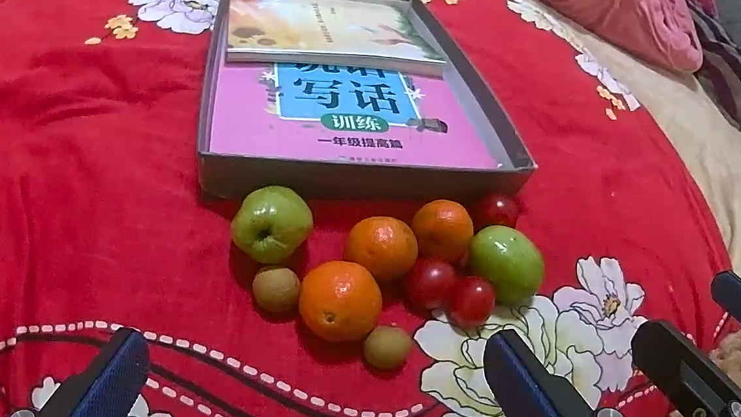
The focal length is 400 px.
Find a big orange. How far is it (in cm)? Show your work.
Position in the image: (342, 301)
Edge pixels: (299, 301), (381, 301)
Span in the image = 381 - 299 = 82 px
Real span: about 4.0 cm
Distance = focal length * real span / span in the image = 400 * 4.0 / 82 = 19.5 cm
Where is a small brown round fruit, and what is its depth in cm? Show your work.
Position in the image: (276, 287)
Edge pixels: (276, 266), (276, 315)
Span in the image = 315 - 266 = 49 px
Real span: about 2.5 cm
Distance = focal length * real span / span in the image = 400 * 2.5 / 49 = 20.4 cm
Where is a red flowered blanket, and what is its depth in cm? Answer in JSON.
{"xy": [26, 213], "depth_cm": 19.8}
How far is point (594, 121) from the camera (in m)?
0.370
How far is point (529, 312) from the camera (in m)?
0.227
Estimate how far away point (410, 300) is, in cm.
22.1
